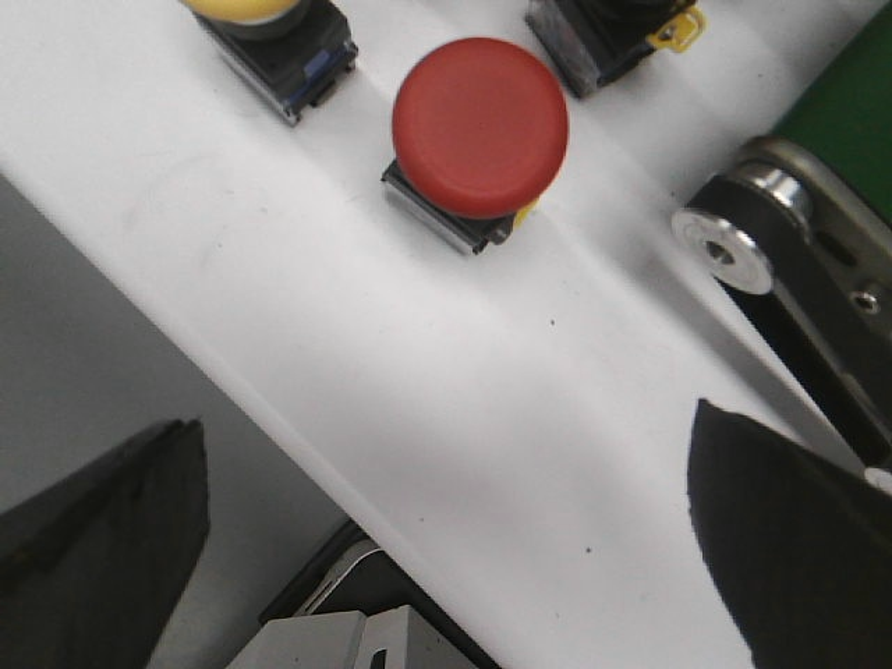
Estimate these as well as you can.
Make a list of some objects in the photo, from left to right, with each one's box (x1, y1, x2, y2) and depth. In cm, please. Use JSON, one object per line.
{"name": "red push button", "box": [392, 38, 569, 219], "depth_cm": 14.5}
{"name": "green object", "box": [775, 3, 892, 224], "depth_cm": 15.7}

